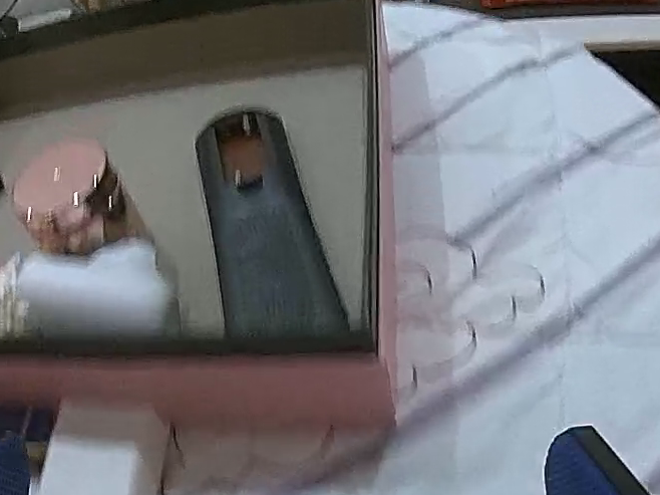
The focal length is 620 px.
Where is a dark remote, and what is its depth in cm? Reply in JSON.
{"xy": [275, 277], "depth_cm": 23.7}
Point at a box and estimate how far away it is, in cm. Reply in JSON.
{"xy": [135, 77], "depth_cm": 37.1}
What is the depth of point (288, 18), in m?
0.33
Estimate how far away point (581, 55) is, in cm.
30.8
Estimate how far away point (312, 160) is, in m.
0.29
